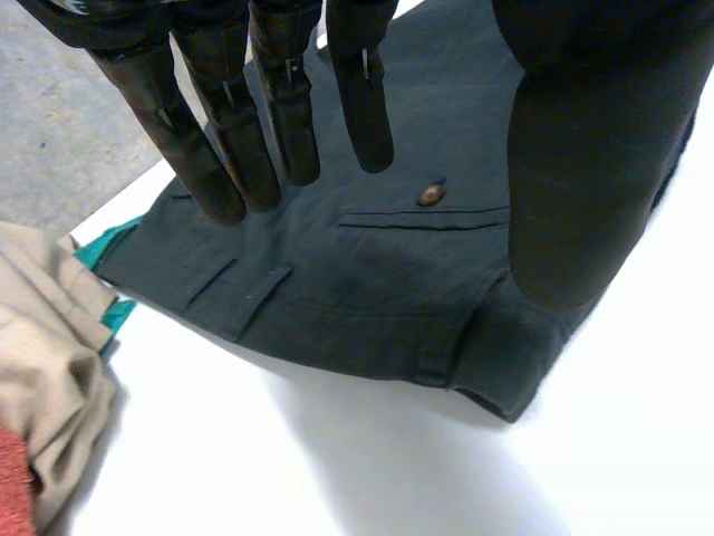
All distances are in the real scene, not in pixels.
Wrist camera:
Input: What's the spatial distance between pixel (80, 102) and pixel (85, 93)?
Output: 0.5 in
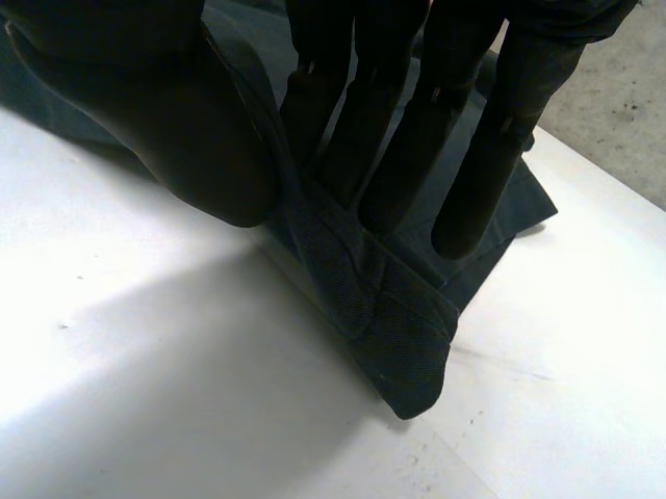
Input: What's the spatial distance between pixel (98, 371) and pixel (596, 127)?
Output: 24.7 in
